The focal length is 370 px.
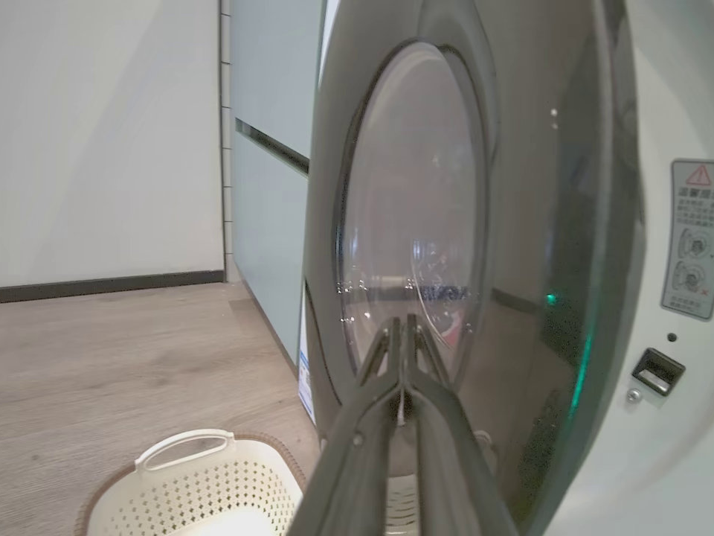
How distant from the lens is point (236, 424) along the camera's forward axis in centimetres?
74.9

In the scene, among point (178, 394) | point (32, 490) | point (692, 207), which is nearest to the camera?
point (692, 207)

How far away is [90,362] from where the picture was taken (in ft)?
2.865

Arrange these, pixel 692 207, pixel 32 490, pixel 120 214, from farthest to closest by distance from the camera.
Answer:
pixel 120 214 > pixel 32 490 > pixel 692 207

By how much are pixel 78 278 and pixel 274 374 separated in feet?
2.291

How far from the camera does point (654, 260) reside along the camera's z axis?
7.65 inches

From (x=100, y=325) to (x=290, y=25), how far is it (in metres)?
0.874

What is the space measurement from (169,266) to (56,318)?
32.2 centimetres

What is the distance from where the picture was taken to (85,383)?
31.89 inches

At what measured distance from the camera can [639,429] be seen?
209 millimetres

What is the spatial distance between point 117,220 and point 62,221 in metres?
0.125

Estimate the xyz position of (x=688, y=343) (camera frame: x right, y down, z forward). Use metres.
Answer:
(0.188, 0.043, 0.183)

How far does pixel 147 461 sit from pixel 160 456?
15 millimetres

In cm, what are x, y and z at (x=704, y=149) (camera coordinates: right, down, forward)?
(18.1, -6.2, 16.5)

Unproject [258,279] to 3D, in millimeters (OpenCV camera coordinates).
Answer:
(-253, 30, 980)

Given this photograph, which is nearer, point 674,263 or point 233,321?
point 674,263

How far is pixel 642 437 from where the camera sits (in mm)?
208

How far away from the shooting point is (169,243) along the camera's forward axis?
120.5cm

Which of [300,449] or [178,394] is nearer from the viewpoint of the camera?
[300,449]

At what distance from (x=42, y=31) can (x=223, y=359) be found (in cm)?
84.6

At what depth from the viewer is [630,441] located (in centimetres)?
21.4

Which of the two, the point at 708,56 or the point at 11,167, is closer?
the point at 708,56

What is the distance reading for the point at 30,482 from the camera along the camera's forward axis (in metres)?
0.595
